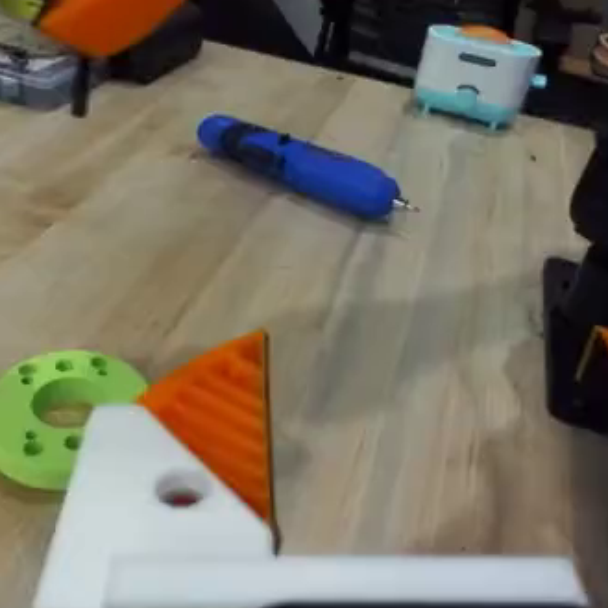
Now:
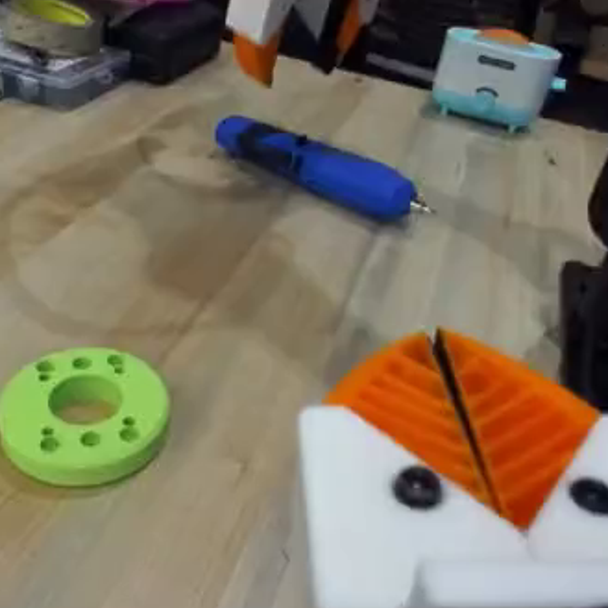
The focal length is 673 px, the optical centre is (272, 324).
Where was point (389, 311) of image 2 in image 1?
[374, 308]
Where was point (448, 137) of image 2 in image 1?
[430, 135]
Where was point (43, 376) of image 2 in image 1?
[26, 379]
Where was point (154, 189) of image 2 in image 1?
[136, 189]
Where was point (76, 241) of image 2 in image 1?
[58, 242]
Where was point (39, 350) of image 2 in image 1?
[22, 352]
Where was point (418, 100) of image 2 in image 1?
[400, 98]
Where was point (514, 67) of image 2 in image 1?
[495, 64]
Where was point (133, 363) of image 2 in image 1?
[117, 365]
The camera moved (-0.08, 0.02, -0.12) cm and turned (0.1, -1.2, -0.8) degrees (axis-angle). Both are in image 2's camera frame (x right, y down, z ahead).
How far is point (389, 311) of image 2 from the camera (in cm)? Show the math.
Match in image 1: (374, 308)
Lens distortion: small
With the camera's turn undone = (374, 308) rotated by (-0.1, 1.2, 0.8) degrees = (389, 311)
Disparity in x = 389 - 389 = 0 px, too small to triangulate
Depth by eye ~ 49.1 cm
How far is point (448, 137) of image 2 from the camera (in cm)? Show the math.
Match in image 1: (430, 135)
Lens distortion: small
With the camera's turn undone = (430, 135) rotated by (-0.1, 1.2, 0.8) degrees = (448, 138)
Disparity in y = 138 - 137 = 1 px, too small to triangulate
Depth by eye ~ 77.5 cm
